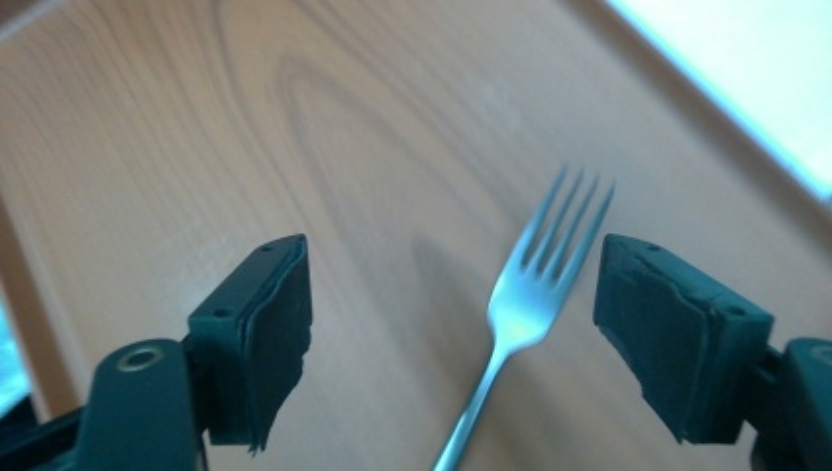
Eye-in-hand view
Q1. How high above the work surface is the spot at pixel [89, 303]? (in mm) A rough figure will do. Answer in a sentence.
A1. Relative to the work surface, the height of the spot at pixel [89, 303] is 0 mm.

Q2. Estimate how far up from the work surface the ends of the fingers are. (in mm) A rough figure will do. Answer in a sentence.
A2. The tool tip's height over the work surface is 50 mm.

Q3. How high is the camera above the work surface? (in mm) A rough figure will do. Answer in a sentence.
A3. The lens's height over the work surface is 161 mm.

